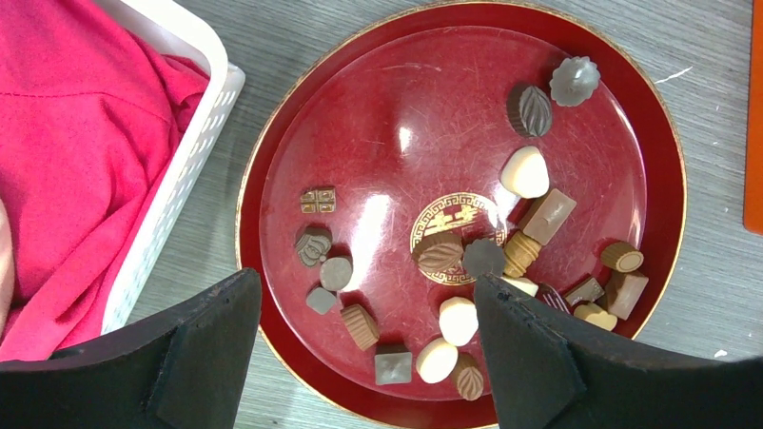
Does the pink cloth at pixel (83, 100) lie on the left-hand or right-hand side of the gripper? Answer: left
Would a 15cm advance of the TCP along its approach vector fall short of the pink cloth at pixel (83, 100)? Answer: no
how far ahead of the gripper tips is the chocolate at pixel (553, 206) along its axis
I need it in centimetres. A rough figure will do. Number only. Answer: 11
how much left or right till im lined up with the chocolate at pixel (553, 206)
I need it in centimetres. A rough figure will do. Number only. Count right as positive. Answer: +12
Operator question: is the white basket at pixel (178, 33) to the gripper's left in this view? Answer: yes
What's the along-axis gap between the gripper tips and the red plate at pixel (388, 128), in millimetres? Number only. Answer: 142
